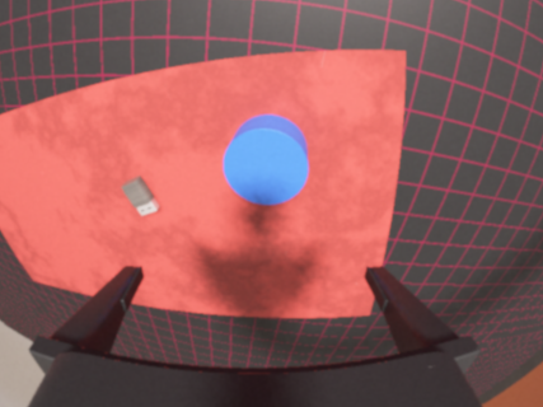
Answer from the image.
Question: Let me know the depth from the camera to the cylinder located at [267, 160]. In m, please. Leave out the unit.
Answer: 0.165

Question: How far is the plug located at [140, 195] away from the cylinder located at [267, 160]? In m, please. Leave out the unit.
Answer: 0.108

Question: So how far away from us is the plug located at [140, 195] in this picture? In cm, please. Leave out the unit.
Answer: 20.8

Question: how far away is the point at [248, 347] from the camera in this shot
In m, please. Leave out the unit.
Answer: 0.347

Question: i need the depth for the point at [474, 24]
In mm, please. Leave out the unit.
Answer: 127

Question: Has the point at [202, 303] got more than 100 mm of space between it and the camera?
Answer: Yep

